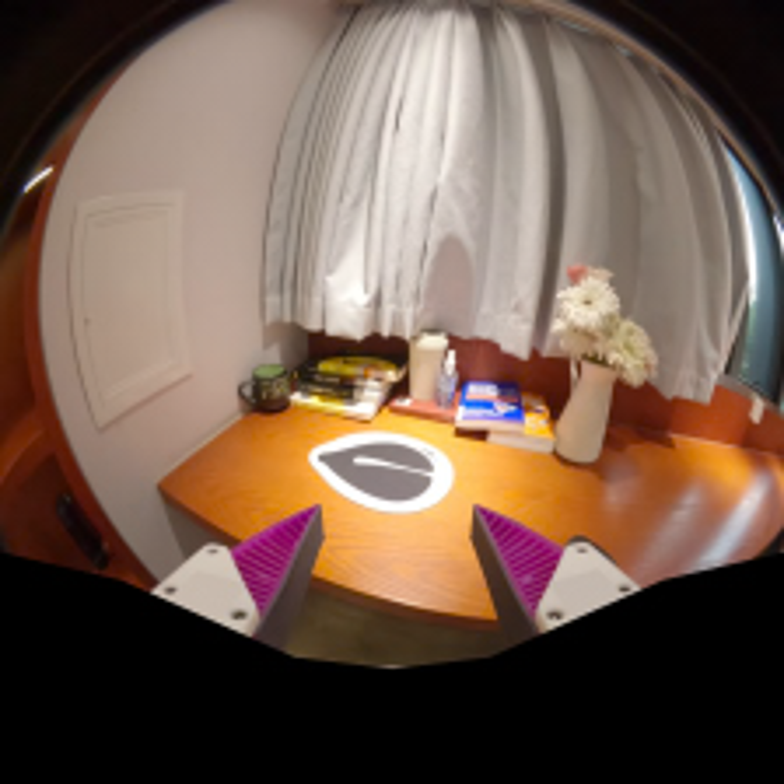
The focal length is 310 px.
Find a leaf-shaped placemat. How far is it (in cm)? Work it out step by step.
Location: (376, 467)
Endpoints: (312, 465), (451, 480)
Apparent size = √((451 − 312)² + (480 − 465)²) = 140 px
Actual size ≈ 25.1 cm
Depth = focal length × actual size ÷ apparent size = 310 × 25.1 ÷ 140 = 55.6 cm
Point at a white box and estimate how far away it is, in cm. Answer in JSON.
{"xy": [428, 369], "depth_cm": 69.9}
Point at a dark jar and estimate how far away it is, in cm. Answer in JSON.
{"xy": [267, 383], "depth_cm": 64.6}
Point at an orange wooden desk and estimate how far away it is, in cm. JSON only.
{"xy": [526, 498], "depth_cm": 47.3}
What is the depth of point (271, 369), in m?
0.678
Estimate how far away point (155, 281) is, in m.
0.363
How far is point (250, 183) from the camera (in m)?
0.491
